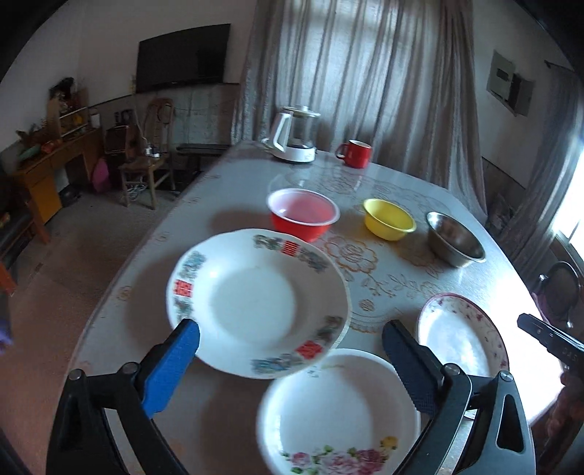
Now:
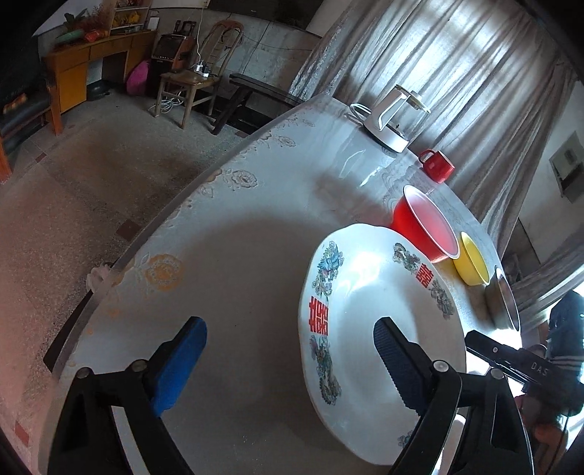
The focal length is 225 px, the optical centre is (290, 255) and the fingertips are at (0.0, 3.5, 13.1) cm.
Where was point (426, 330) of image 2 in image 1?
[304, 288]
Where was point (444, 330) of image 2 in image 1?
[320, 282]
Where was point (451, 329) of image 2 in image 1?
[328, 279]
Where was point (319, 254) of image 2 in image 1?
[183, 259]
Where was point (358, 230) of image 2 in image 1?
[218, 238]
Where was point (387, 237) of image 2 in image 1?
[246, 234]
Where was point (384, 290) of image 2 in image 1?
[255, 269]
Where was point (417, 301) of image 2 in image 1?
[290, 269]
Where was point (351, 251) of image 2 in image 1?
[214, 252]
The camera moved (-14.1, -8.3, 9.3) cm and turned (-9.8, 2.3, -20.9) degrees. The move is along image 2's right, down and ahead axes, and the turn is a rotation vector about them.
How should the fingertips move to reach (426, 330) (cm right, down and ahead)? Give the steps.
In image 1: (304, 288)
Lens distortion: too large to triangulate
Estimated depth ≈ 19.2 cm
Right of the camera ≈ 14.1 cm
Down from the camera ≈ 7.8 cm
Offset = (right, down, depth) − fingertips = (14.1, 7.8, 19.2) − (0.0, 3.5, 13.1) = (14.1, 4.3, 6.1) cm
Between the fingers? no
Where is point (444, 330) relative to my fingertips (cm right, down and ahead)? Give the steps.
In image 1: (320, 282)
Lens distortion: too large to triangulate
Estimated depth ≈ 18.7 cm
Right of the camera ≈ 16.4 cm
Down from the camera ≈ 8.0 cm
Offset = (right, down, depth) − fingertips = (16.4, 8.0, 18.7) − (0.0, 3.5, 13.1) = (16.4, 4.5, 5.6) cm
Between the fingers? no
